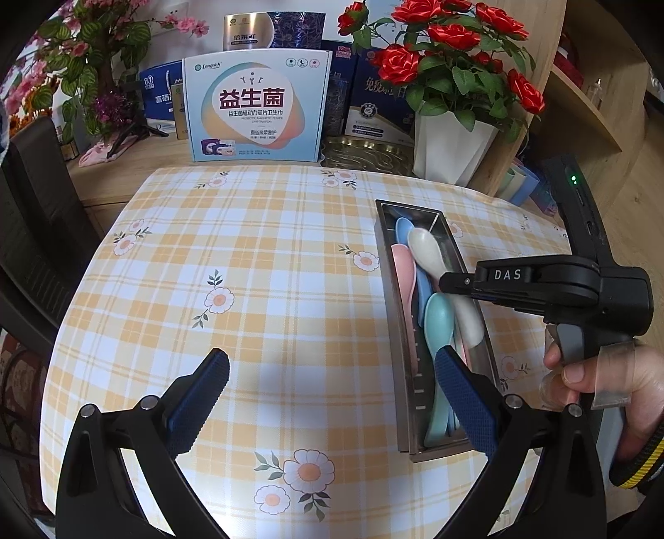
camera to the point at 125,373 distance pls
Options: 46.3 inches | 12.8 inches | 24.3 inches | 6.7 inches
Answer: 6.7 inches
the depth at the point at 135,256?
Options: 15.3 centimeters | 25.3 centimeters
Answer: 25.3 centimeters
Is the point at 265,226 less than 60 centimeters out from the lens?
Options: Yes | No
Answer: Yes
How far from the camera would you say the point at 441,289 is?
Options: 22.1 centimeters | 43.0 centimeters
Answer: 22.1 centimeters
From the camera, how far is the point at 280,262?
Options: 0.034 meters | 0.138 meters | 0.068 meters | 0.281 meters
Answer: 0.281 meters
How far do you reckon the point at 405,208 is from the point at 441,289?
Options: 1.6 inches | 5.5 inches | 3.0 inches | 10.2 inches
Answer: 5.5 inches
